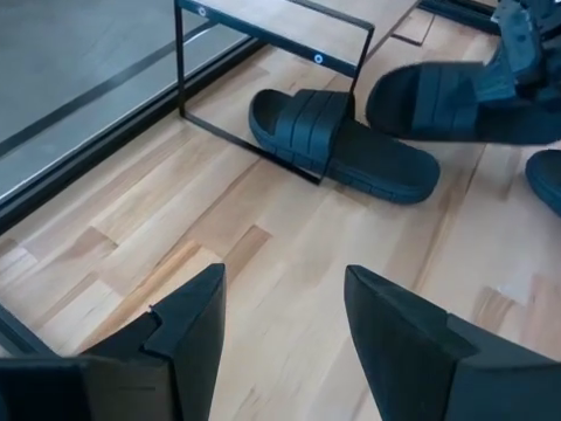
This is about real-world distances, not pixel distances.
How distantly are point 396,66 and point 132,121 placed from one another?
42.0cm

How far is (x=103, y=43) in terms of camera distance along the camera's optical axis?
1996 millimetres

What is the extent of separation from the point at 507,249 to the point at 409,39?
1.419ft

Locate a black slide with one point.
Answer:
(470, 99)

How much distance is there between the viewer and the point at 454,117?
384 millimetres

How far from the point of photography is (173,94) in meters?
0.48

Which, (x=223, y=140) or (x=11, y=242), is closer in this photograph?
(x=11, y=242)

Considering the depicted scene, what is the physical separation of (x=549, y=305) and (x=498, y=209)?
0.352 ft

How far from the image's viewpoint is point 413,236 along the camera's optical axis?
400mm

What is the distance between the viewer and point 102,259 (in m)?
0.35

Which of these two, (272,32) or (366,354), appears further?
(272,32)

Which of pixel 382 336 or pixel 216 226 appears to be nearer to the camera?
pixel 382 336

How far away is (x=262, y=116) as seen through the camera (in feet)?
1.49

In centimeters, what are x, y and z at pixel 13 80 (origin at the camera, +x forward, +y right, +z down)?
(177.0, -132.2, -64.6)

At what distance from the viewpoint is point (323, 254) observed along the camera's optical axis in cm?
38.1

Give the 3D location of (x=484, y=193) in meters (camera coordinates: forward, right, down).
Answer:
(0.437, 0.226, -0.019)

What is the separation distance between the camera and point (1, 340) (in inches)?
11.07

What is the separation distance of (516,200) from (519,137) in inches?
3.42
